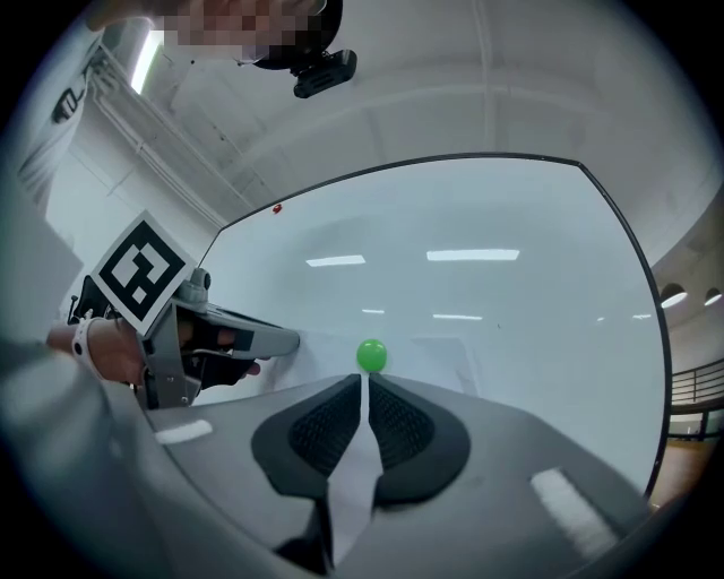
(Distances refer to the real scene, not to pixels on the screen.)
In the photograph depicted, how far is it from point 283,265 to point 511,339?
1.046ft

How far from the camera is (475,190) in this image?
198 millimetres

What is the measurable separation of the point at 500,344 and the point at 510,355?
1.3 centimetres

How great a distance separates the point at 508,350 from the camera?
11.3 centimetres

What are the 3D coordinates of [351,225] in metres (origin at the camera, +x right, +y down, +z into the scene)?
(-0.016, -0.095, 0.255)

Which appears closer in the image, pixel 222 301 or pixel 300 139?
pixel 222 301

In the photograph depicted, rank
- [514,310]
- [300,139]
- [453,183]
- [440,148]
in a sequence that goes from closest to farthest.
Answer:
[514,310] < [453,183] < [440,148] < [300,139]

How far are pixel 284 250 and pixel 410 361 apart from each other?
27.7 centimetres

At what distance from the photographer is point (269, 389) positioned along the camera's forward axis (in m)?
0.178

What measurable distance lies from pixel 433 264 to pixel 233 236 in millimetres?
599

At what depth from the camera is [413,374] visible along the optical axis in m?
0.135

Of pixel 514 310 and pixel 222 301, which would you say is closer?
pixel 514 310

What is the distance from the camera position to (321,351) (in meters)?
0.178

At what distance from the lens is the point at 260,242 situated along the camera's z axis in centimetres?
35.7

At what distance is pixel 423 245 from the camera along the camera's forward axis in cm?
19.0

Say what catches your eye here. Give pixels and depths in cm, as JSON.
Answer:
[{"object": "green magnet", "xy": [370, 356], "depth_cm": 15.1}, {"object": "paper", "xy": [444, 364], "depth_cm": 12.9}]

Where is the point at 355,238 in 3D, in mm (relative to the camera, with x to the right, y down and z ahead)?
(-8, -70, 238)

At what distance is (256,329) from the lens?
137 millimetres
